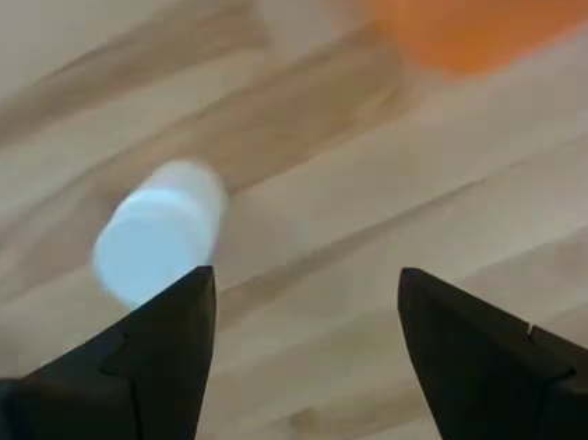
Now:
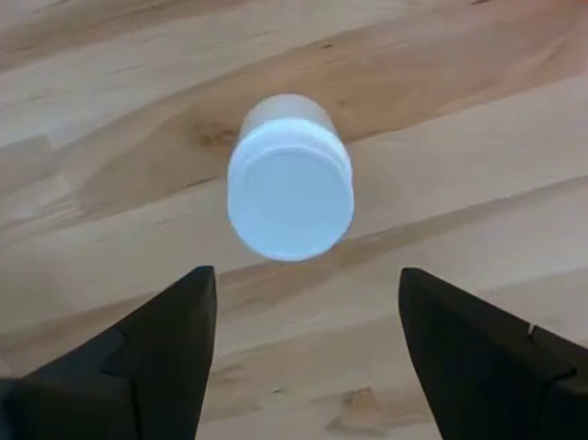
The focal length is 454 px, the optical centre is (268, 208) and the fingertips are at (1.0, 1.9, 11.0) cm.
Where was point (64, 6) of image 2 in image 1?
out of view
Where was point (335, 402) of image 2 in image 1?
[283, 426]
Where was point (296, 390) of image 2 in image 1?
[245, 418]
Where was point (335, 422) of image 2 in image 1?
out of view
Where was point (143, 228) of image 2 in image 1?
[79, 288]
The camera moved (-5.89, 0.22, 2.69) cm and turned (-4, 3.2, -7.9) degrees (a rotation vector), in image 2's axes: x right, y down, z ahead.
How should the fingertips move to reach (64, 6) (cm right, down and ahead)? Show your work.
Same point in image 1: out of view, so can't triangulate
Depth: about 17.2 cm
Right of the camera = (x - centre x) * depth / focal length = (64 - 268) * 17.2 / 454 = -7.7 cm
Down from the camera = (y - centre y) * depth / focal length = (6 - 208) * 17.2 / 454 = -7.7 cm
From the fingertips = (right, down, depth) - fingertips = (-7.7, -7.7, 17.2) - (1.0, 1.9, 11.0) = (-8.7, -9.6, 6.2) cm
Is that point where the fingertips would close? no
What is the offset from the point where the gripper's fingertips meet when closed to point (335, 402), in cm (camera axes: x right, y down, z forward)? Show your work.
Same point in image 1: (283, 426)
Lens distortion: small
With the camera's turn undone = (283, 426) rotated by (4, -3.2, 7.9) degrees = (231, 387)
Parallax in x = 231 - 335 = -104 px
Pixels from centre = 231 - 268 = -37 px
Depth = (focal length * move right - pixels from centre * move ahead) / parallax = (454 * (-5.89) - (-37) * 2.69) / (-104) = (-2674.06 - (-99.53)) / (-104) = -2574.53 / (-104) = 24.8 cm
Right of the camera: about 3.7 cm
Down from the camera: about 10.7 cm
From the fingertips = (right, down, depth) - fingertips = (3.7, 10.7, 24.8) - (1.0, 1.9, 11.0) = (2.7, 8.8, 13.8) cm
Is that point where the fingertips would close? no
